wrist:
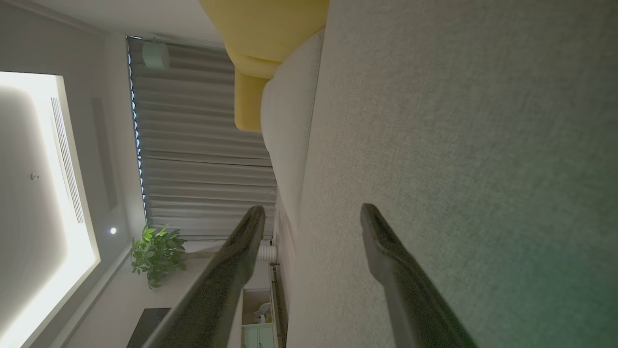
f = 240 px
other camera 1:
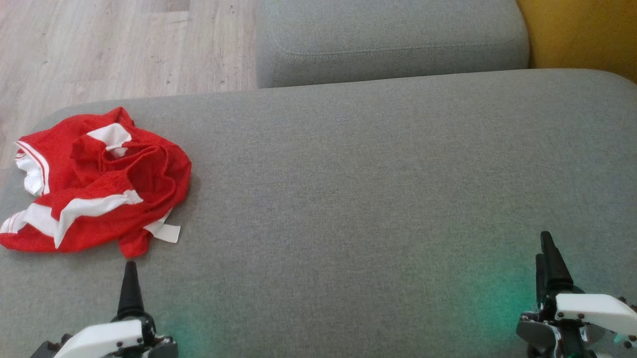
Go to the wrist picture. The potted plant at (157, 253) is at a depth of 306 centimetres.
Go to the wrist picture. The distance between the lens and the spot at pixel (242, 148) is 364 centimetres.
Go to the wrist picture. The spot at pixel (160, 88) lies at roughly 316 centimetres from the camera.
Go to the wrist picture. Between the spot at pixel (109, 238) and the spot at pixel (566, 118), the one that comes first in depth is the spot at pixel (566, 118).
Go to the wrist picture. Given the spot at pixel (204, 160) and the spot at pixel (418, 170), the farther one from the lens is the spot at pixel (204, 160).
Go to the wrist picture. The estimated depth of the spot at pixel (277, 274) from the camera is 338 centimetres.
